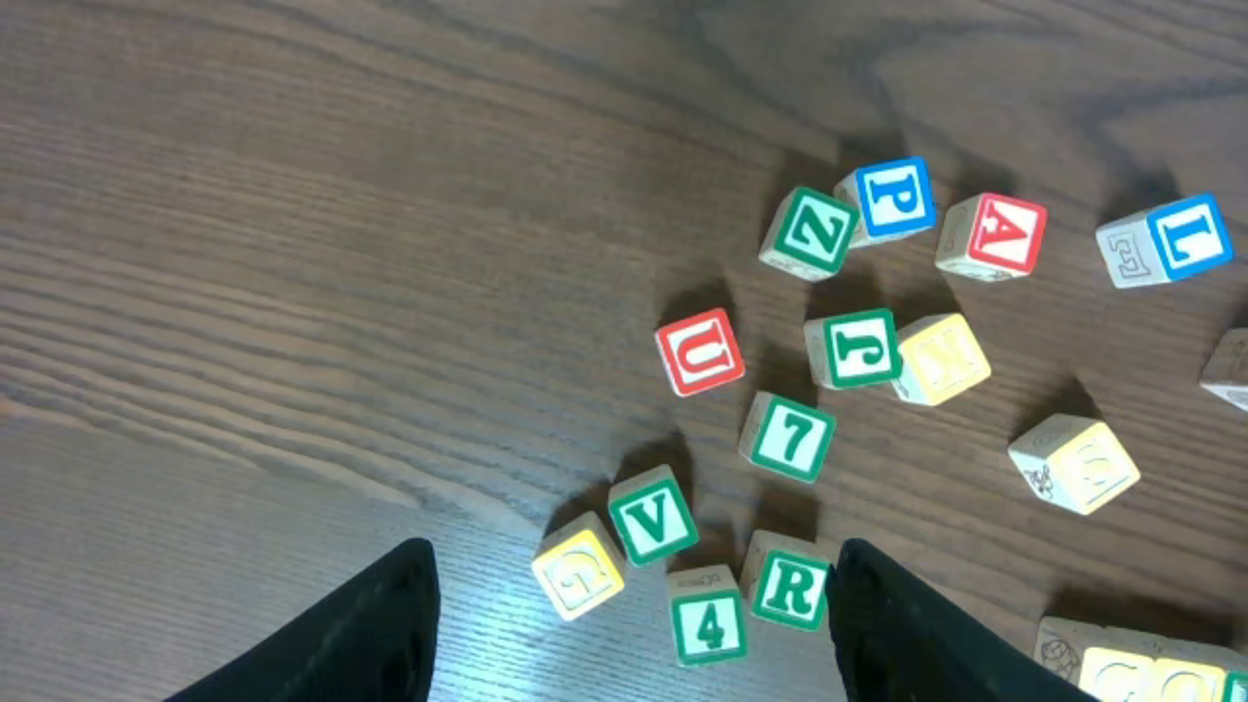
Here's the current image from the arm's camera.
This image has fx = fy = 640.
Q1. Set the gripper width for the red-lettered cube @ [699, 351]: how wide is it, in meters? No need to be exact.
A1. around 0.03 m

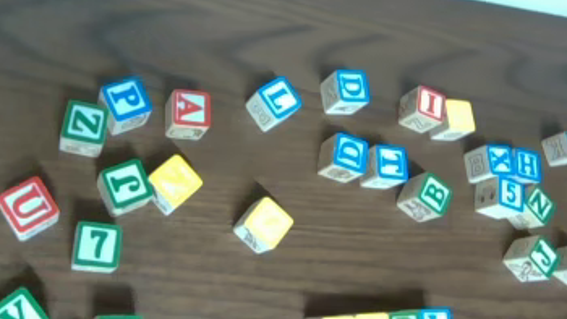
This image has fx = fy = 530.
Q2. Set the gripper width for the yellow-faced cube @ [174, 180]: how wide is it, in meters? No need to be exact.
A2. around 0.04 m

